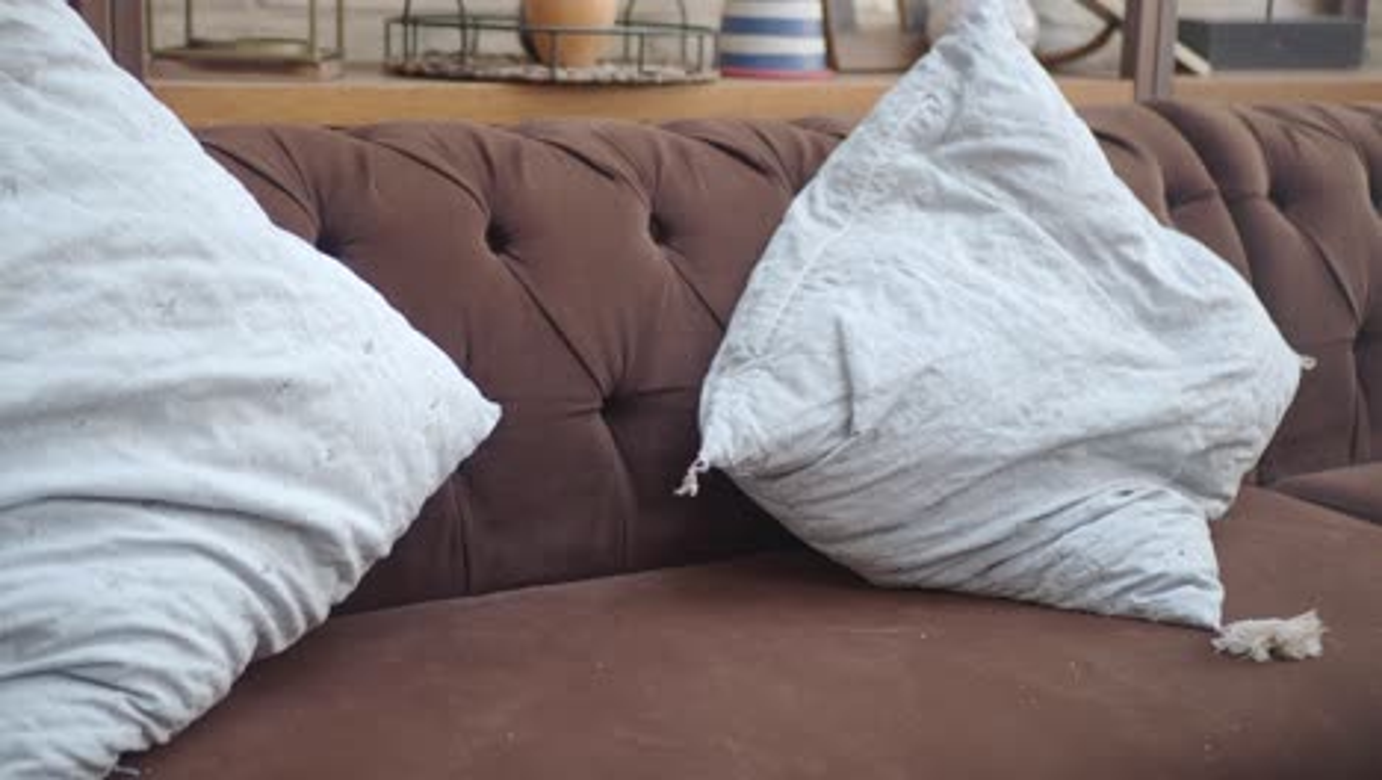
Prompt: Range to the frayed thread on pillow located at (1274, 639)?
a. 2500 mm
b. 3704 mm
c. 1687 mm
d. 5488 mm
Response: c. 1687 mm

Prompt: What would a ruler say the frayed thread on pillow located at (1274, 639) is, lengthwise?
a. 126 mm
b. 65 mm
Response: b. 65 mm

